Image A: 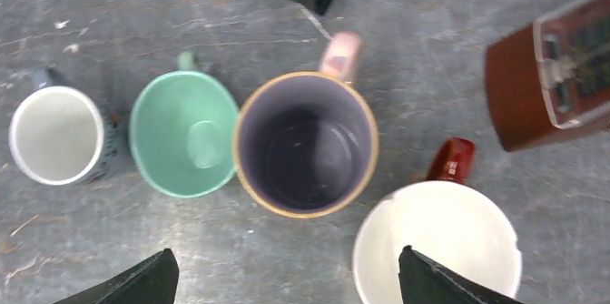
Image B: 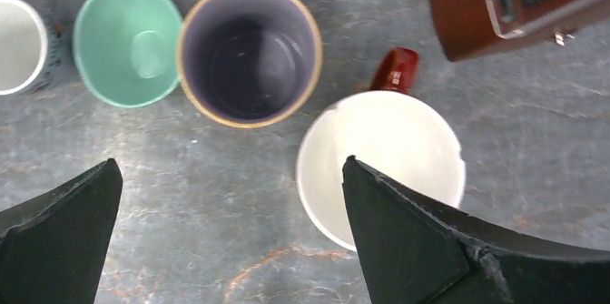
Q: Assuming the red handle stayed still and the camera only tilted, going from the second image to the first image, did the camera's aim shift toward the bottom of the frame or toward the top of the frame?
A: toward the top of the frame
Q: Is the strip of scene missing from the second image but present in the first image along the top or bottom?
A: top
